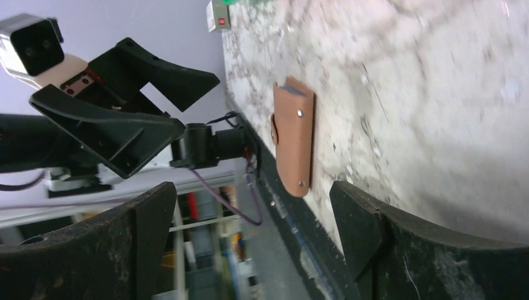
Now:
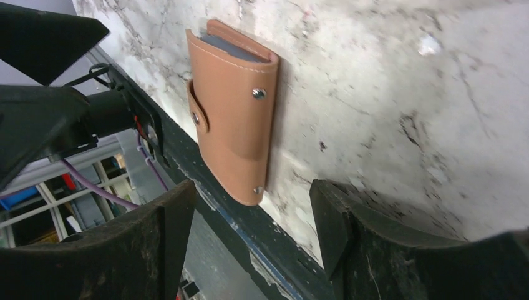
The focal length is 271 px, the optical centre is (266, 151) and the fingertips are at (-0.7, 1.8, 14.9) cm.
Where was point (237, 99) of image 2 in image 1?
[292, 120]
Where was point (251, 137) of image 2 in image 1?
[297, 144]
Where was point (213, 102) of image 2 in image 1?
[281, 124]
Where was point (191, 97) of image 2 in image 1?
[272, 123]
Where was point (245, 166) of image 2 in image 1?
[295, 166]
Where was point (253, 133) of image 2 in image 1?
[298, 140]
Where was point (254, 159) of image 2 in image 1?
[298, 158]
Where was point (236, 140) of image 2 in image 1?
[289, 145]
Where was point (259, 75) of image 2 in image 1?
[301, 102]
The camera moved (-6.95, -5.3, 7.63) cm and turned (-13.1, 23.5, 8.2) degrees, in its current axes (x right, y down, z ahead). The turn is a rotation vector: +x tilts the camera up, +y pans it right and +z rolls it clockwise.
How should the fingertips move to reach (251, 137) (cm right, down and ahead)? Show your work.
Match in image 1: (297, 144)
Lens distortion: small
Corrected for the turn = (297, 144) rotated by (13.1, -23.5, -8.2) degrees = (176, 82)
Parallax in x = 176 - 251 = -75 px
Pixels from centre = 176 - 266 = -90 px
Depth = (focal length × move right - pixels from centre × move ahead) / parallax = (271 × (-6.95) - (-90) × 7.63) / (-75) = (-1883.45 - (-686.7)) / (-75) = -1196.75 / (-75) = 16.0 cm
Right of the camera = (x - centre x) × depth / focal length = (251 - 266) × 16.0 / 271 = -0.9 cm
Down from the camera = (y - centre y) × depth / focal length = (137 - 151) × 16.0 / 271 = -0.8 cm
Offset = (right, down, depth) - fingertips = (-0.9, -0.8, 16.0) - (-0.7, 1.8, 14.9) = (-0.2, -2.6, 1.1) cm
If I closed now, would that point be between the fingertips? no
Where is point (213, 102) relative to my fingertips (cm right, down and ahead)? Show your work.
Match in image 1: (281, 124)
Lens distortion: small
Corrected for the turn = (281, 124) rotated by (13.1, -23.5, -8.2) degrees = (153, 60)
Parallax in x = 153 - 213 = -60 px
Pixels from centre = 153 - 266 = -113 px
Depth = (focal length × move right - pixels from centre × move ahead) / parallax = (271 × (-6.95) - (-113) × 7.63) / (-60) = (-1883.45 - (-862.19)) / (-60) = -1021.26 / (-60) = 17.0 cm
Right of the camera = (x - centre x) × depth / focal length = (213 - 266) × 17.0 / 271 = -3.3 cm
Down from the camera = (y - centre y) × depth / focal length = (102 - 151) × 17.0 / 271 = -3.1 cm
Offset = (right, down, depth) - fingertips = (-3.3, -3.1, 17.0) - (-0.7, 1.8, 14.9) = (-2.6, -4.9, 2.1) cm
If I closed now, would that point be between the fingertips? no
